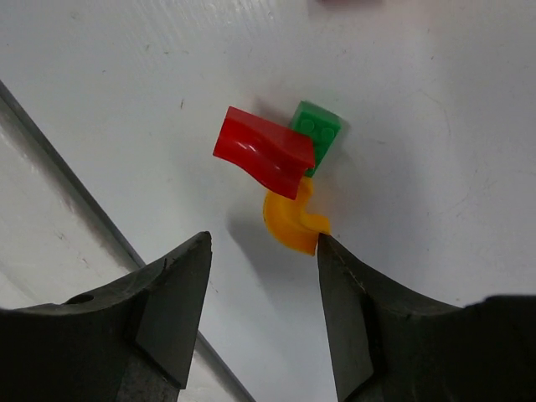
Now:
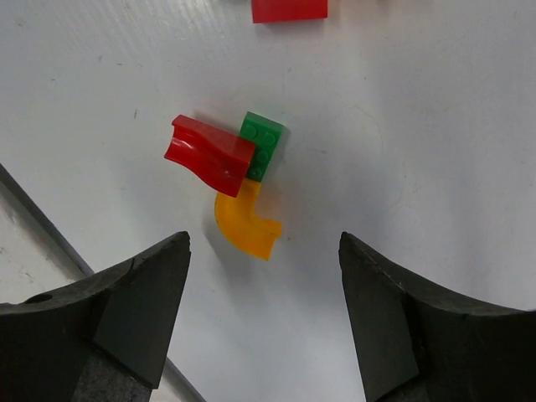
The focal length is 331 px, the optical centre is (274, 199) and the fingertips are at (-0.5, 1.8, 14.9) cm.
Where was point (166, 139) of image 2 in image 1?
[212, 130]
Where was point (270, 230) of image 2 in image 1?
[317, 227]
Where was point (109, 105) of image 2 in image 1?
[156, 95]
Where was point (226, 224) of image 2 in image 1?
[274, 222]
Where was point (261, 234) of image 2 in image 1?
[308, 230]
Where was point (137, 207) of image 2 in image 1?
[183, 198]
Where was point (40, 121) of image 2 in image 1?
[92, 112]
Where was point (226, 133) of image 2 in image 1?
[279, 126]
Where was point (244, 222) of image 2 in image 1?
[291, 218]
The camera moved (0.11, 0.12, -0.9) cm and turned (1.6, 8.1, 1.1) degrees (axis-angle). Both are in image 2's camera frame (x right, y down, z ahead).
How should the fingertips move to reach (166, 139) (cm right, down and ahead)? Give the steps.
Match in image 1: (212, 130)
Lens distortion: small
With the camera's turn undone = (212, 130) rotated by (-1.6, -8.1, -1.1) degrees = (161, 139)
Shift in x = 161 - 166 = -5 px, too small to triangulate
Depth ≈ 14.3 cm
Right of the camera = (x - centre x) · depth / focal length = (166 - 274) · 14.3 / 331 = -4.7 cm
Down from the camera = (y - centre y) · depth / focal length = (139 - 199) · 14.3 / 331 = -2.6 cm
Offset = (right, down, depth) - fingertips = (-4.7, -2.6, 14.3) - (-0.5, 1.8, 14.9) = (-4.2, -4.4, -0.6) cm
Between the fingers? no
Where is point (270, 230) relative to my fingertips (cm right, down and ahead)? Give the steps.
Match in image 1: (317, 227)
Lens distortion: small
With the camera's turn undone = (317, 227) rotated by (-1.6, -8.1, -1.1) degrees = (271, 236)
Shift in y = 236 - 230 = 6 px, too small to triangulate
Depth ≈ 15.7 cm
Right of the camera = (x - centre x) · depth / focal length = (270 - 274) · 15.7 / 331 = -0.2 cm
Down from the camera = (y - centre y) · depth / focal length = (230 - 199) · 15.7 / 331 = 1.5 cm
Offset = (right, down, depth) - fingertips = (-0.2, 1.5, 15.7) - (-0.5, 1.8, 14.9) = (0.3, -0.3, 0.8) cm
Between the fingers? maybe
